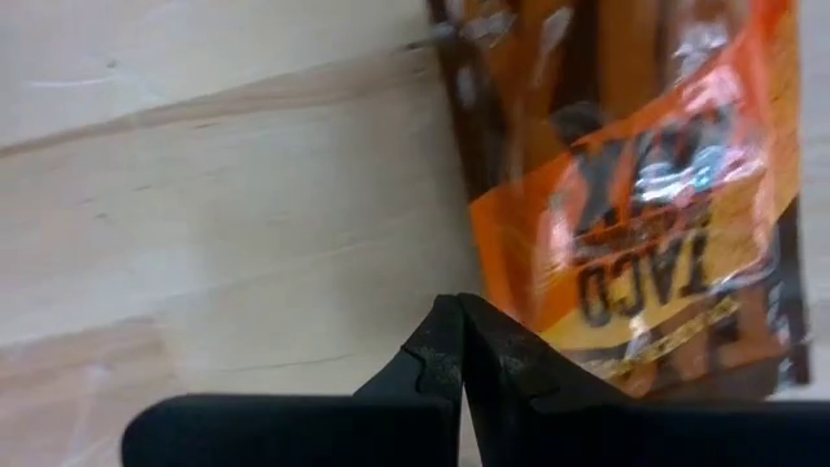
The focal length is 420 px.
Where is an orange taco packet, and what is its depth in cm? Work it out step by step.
Position in the image: (650, 195)
Edges: (471, 204), (798, 192)
Size in the image = sqrt((798 - 471)^2 + (204 - 192)^2) = 327 px
True size: about 7.4 cm
Depth = focal length * true size / size in the image = 420 * 7.4 / 327 = 9.5 cm
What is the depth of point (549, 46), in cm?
8.5
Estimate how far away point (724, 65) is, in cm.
8.6
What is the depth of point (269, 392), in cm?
10.1
